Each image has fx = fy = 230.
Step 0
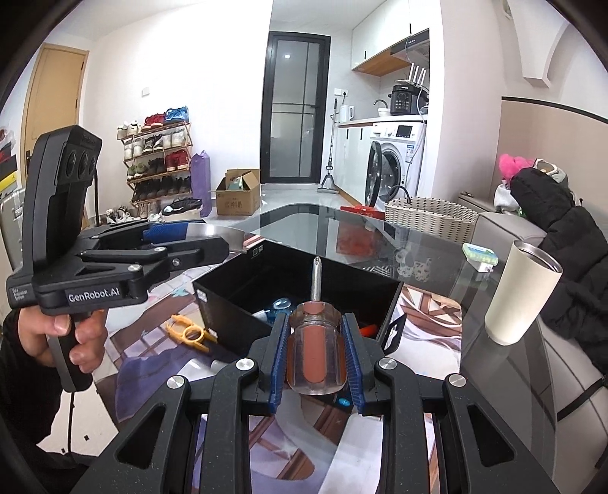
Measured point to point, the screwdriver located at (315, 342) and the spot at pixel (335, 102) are 297 cm apart.
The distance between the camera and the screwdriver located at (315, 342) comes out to 10 cm.
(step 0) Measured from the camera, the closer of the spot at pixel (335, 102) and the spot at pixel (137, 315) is the spot at pixel (137, 315).
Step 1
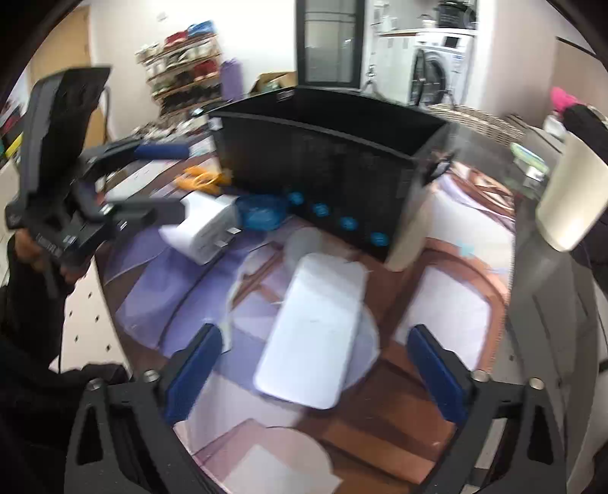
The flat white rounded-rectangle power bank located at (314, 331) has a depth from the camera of 11 cm.
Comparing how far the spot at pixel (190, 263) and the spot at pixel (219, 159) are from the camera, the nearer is the spot at pixel (190, 263).
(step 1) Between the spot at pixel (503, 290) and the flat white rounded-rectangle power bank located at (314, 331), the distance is 14 cm.
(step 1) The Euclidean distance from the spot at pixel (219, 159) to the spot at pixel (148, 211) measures 11 cm.
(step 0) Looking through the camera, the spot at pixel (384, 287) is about 23 cm away.
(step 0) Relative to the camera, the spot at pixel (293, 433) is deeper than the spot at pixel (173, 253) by 3 cm.
